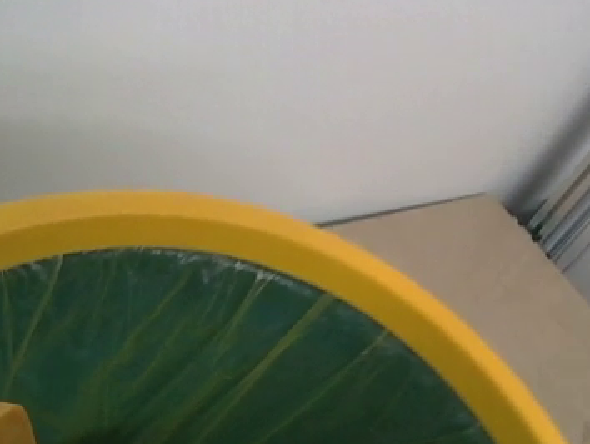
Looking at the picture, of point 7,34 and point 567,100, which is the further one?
point 567,100

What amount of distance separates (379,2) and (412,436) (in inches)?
14.57

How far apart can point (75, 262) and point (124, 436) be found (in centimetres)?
11.9

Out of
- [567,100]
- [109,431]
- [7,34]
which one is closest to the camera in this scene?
[109,431]

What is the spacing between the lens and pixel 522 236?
86.4 centimetres

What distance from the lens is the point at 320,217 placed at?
740 millimetres

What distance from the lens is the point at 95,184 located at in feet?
1.74

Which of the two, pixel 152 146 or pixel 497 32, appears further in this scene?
pixel 497 32

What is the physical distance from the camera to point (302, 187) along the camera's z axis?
67.4 centimetres

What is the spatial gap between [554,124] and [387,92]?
34.0cm

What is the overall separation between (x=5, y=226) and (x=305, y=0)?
33.6 centimetres

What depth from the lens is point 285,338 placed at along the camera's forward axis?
277mm

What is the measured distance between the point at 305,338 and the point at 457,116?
502mm

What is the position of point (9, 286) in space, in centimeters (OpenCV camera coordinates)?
(-9.7, 2.2, 22.4)

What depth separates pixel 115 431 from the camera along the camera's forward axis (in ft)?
1.02

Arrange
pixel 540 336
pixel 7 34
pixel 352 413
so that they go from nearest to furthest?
1. pixel 352 413
2. pixel 7 34
3. pixel 540 336

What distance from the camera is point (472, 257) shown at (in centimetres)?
79.4

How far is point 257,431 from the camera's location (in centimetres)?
30.7

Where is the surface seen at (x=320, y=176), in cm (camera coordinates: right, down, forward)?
(2.7, -4.8, 67.6)

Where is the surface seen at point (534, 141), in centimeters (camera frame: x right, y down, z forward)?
(32.2, -10.9, 85.9)

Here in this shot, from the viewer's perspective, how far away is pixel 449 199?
863 mm

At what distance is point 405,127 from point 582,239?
364 millimetres

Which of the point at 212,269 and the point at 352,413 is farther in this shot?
the point at 352,413
